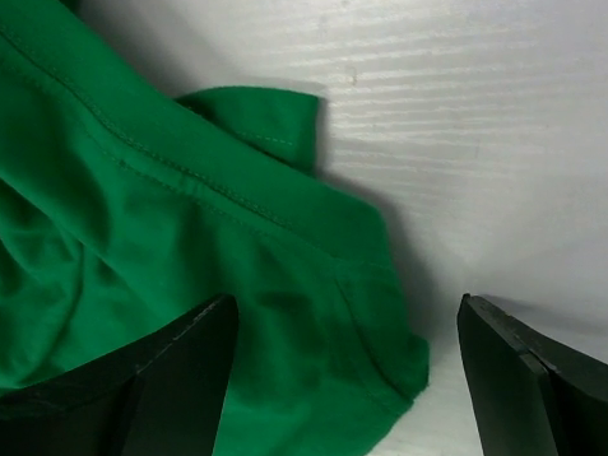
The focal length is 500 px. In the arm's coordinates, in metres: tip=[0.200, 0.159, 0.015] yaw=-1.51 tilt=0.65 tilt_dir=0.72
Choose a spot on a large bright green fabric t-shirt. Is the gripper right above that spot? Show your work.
Large bright green fabric t-shirt: pixel (111, 203)
Spot straight below the gripper: (346, 306)
Offset right in the image: about -0.073 m
Offset up in the image: about 0.028 m
Image right, in the arm's axes = (cos(yaw), sin(yaw)) = (cos(-1.51), sin(-1.51)) = (0.061, -0.998)
Image up, in the arm's axes = (-sin(yaw), cos(yaw)) = (0.998, 0.061)
Move = offset right * image right + offset up * image up = -0.073 * (0.061, -0.998) + 0.028 * (0.998, 0.061) = (0.023, 0.075) m
New position = tip + move = (0.200, 0.159) + (0.023, 0.075) = (0.223, 0.234) m
Distance to move = sqrt(0.023^2 + 0.075^2) = 0.078 m
Lined up (within 0.02 m)? 0.078 >= 0.02, so no
